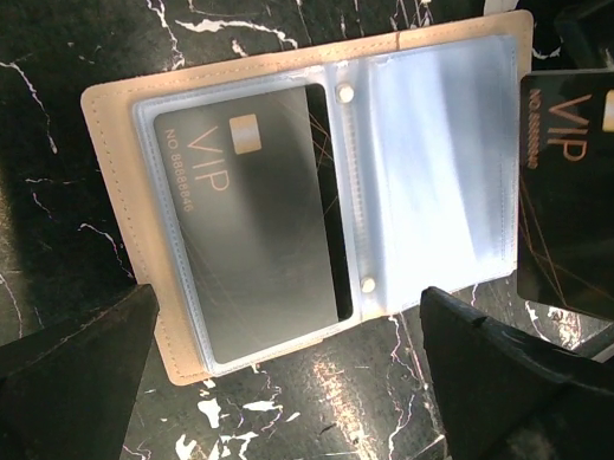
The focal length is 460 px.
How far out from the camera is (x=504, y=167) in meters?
0.180

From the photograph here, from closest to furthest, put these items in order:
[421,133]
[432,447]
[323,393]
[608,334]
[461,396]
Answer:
[461,396] → [421,133] → [323,393] → [432,447] → [608,334]

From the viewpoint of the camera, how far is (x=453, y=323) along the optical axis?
11.9 centimetres

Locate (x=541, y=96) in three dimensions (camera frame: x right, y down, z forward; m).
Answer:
(0.067, -0.038, 0.135)

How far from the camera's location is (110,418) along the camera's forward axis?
111 millimetres

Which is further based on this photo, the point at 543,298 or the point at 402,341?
the point at 402,341

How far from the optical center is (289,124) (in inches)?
5.76

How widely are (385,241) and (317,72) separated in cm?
6.5

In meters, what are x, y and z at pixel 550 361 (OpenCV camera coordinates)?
(0.045, 0.024, 0.086)

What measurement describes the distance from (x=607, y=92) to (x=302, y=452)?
6.79 inches

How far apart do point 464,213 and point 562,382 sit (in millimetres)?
112

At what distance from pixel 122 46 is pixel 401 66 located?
0.088 metres

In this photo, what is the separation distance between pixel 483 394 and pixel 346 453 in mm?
128

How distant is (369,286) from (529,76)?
8.7 centimetres

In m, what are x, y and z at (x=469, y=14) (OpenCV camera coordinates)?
(0.058, -0.077, 0.167)

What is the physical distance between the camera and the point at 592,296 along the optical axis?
0.155 m

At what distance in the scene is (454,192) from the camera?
0.577 feet

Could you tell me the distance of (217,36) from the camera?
138mm

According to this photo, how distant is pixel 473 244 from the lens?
7.34 inches

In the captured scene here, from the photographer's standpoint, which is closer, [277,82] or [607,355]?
[277,82]

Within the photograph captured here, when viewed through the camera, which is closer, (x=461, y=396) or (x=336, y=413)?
(x=461, y=396)

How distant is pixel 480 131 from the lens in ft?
0.565

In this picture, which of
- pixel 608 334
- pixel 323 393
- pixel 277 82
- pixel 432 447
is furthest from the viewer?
pixel 608 334
